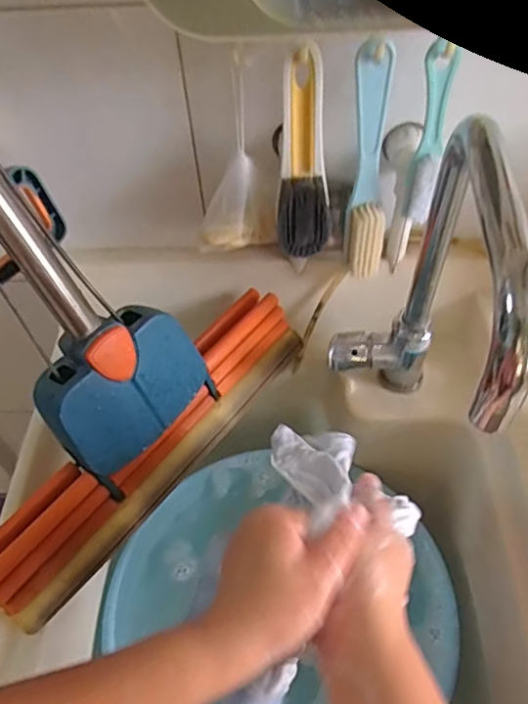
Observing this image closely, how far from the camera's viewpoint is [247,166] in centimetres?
49.8

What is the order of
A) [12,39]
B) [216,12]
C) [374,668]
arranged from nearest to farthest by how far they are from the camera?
[374,668], [216,12], [12,39]

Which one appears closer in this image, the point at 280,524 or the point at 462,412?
the point at 280,524

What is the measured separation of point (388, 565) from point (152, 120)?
19.61 inches

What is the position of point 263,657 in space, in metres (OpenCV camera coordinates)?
(0.000, 0.165, 0.297)

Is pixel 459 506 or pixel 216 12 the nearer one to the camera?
pixel 216 12

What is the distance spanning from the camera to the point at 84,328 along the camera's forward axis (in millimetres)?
451

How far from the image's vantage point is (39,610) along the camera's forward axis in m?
0.462

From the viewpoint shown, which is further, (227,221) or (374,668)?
(227,221)

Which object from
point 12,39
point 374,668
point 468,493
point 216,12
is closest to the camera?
point 374,668

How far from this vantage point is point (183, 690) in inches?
11.28

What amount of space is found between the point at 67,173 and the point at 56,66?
100 millimetres

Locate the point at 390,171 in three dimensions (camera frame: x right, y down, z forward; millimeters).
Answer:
(122, -174, 532)

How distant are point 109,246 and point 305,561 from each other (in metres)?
0.441

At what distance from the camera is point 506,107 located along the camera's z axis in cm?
59.0

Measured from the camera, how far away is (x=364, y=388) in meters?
0.611

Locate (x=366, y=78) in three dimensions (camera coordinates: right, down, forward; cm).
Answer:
(8.1, -21.7, 43.8)

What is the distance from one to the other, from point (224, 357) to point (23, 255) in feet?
0.712

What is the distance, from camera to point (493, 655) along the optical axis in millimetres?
513

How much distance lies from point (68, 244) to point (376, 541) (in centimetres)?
45.4

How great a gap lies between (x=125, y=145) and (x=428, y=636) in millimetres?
588

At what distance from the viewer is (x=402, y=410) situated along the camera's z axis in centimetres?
60.6

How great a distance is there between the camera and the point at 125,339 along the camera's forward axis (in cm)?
45.7
